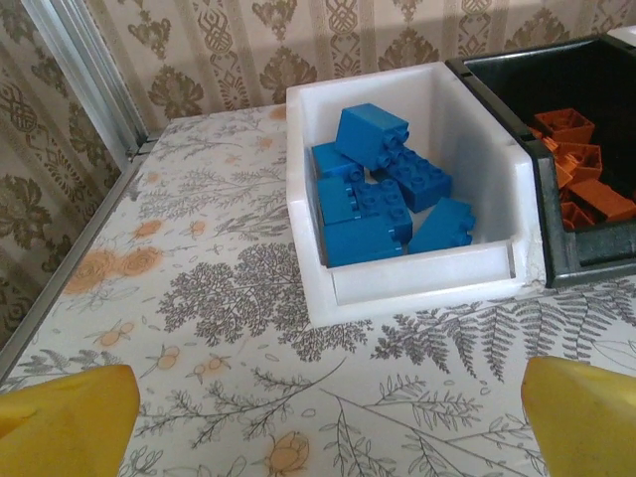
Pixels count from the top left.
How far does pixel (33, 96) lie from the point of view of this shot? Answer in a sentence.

Pixel (33, 96) sits about 372 mm away.

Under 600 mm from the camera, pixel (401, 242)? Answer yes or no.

yes

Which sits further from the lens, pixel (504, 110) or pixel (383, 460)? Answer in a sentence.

The farther one is pixel (504, 110).

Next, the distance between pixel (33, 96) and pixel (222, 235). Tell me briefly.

Estimated: 253 mm.

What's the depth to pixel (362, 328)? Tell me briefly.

Close to 223 mm.

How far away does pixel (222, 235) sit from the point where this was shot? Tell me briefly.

Looks like 302 mm.

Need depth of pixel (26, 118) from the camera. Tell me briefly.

Somewhere near 362 mm.

